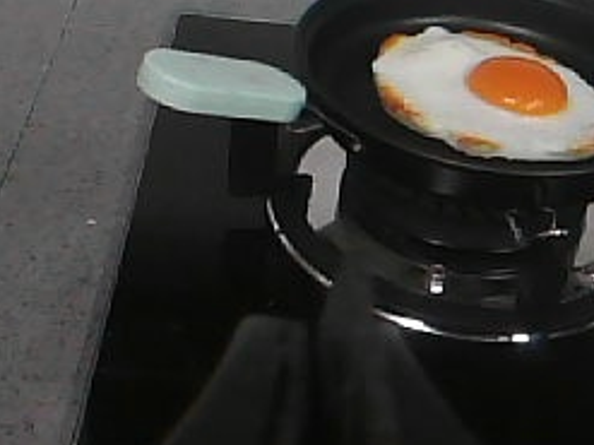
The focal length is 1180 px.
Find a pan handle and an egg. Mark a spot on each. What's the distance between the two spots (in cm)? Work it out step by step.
Pan handle: at (191, 80), depth ≈ 39.2 cm
Egg: at (484, 92), depth ≈ 48.5 cm
Offset across the image ≈ 11.0 cm
Depth offset = 48.5 - 39.2 = 9.3 cm
Straight-line distance = √(offset across the image² + depth offset²) = √(11.0² + 9.3²) = 14.4 cm
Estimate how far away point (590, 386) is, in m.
0.452
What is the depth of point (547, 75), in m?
0.496
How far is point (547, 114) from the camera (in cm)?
47.9
